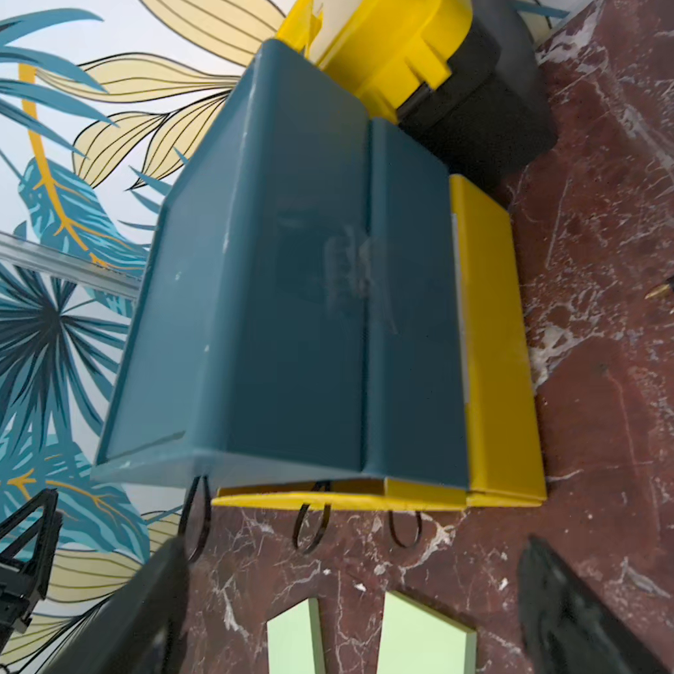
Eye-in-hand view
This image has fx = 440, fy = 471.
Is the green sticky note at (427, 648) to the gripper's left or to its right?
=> Right.
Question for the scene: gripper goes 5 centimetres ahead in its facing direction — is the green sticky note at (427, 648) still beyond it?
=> Yes.
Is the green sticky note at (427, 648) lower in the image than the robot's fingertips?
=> Yes.
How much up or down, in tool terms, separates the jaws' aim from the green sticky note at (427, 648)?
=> Down by 24.3 centimetres.
